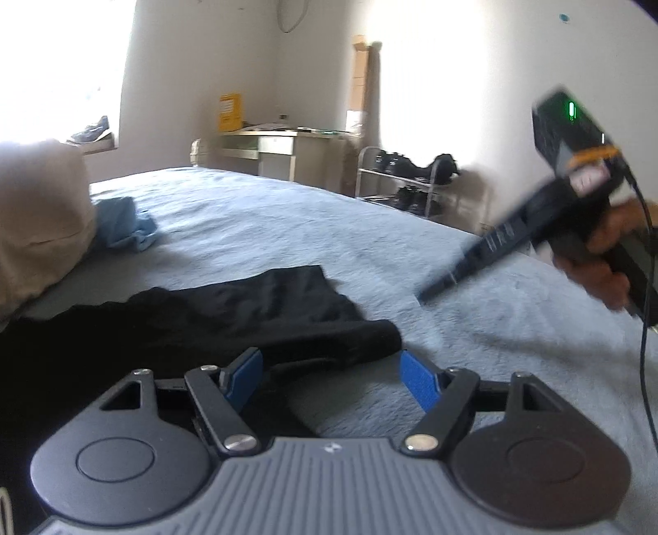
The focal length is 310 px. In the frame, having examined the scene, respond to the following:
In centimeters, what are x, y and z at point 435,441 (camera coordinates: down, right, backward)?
(3.6, 2.3, -6.0)

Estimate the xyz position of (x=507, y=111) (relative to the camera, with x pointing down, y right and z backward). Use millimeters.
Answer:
(-881, 910, -1224)

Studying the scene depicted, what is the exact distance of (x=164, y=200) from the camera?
618 mm

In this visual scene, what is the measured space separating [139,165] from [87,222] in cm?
177.5

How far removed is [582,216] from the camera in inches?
5.06

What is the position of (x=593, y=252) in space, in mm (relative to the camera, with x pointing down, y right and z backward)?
(-18, 158, -135)

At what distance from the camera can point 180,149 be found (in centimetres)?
176.8

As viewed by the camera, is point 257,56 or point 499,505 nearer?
point 499,505

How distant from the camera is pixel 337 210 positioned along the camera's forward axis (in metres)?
0.64

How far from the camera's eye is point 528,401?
3.04 inches

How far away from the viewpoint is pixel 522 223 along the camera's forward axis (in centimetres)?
13.8

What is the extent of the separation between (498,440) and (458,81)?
1824mm

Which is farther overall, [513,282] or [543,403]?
[513,282]

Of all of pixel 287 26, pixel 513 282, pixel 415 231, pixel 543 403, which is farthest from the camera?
pixel 287 26

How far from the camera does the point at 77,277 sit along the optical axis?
0.953 ft

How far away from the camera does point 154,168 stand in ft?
5.55

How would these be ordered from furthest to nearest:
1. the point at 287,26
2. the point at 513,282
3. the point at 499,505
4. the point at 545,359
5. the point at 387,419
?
1. the point at 287,26
2. the point at 513,282
3. the point at 545,359
4. the point at 387,419
5. the point at 499,505

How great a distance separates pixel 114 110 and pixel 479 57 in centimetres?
222.4

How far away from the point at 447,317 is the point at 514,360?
0.267 feet

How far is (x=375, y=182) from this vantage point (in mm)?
1718

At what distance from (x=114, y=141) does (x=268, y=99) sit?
3.987ft

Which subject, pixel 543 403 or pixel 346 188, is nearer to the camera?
pixel 543 403

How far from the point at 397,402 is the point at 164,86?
222.2 cm
